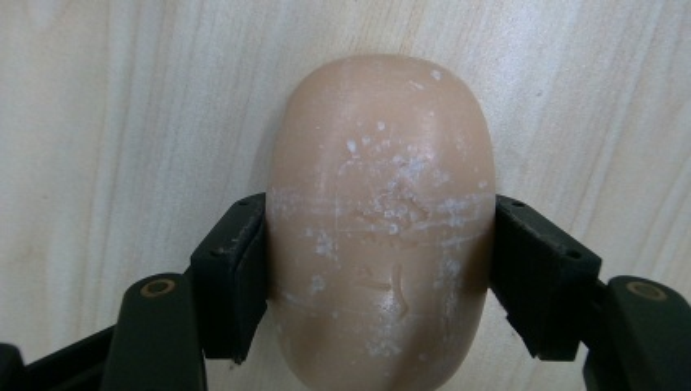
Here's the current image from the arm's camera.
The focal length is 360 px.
Tell me if pixel column 103, row 106 is beyond 41 millimeters from the camera. Return JSON.
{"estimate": true}

From where this photo was taken, how far away is pixel column 639, row 184 (mm)? Return JSON.
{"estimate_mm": 107}

please estimate depth for the soap bar at column 383, row 220
[mm] Return JSON.
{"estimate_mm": 71}

